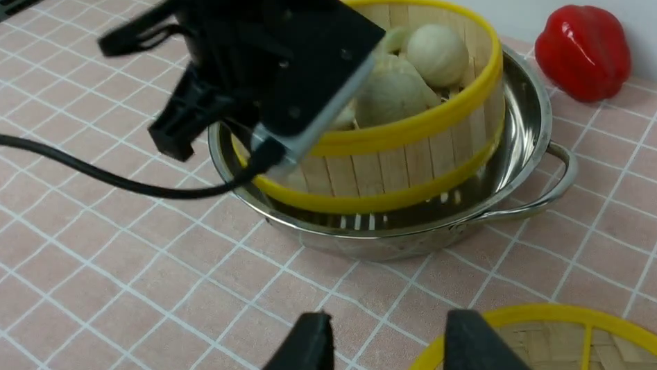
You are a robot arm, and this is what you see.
So is the steamer at (408,162) further from the camera than 30cm, would you say? (Y/N)
Y
Okay, the surface at (69,309) versus the surface at (384,176): which one's closer to the camera? Answer in a sentence.
That's the surface at (384,176).
How far is the surface at (486,127) from me, looking through this camera? Tell me briefly.
About 42.9cm.
How far back is the surface at (413,330) relative to the surface at (456,327), as seen by the camera? Tell me briefly.
Looks like 33.9cm.
Measure the straight-line distance from the surface at (616,241) to the steamer at (408,162). Answer in a sentence.
I get 20.2cm.
If I drew a straight line from the surface at (384,176) to the surface at (456,327), how long would it be? Tell me briefly.
Looks like 29.8cm.
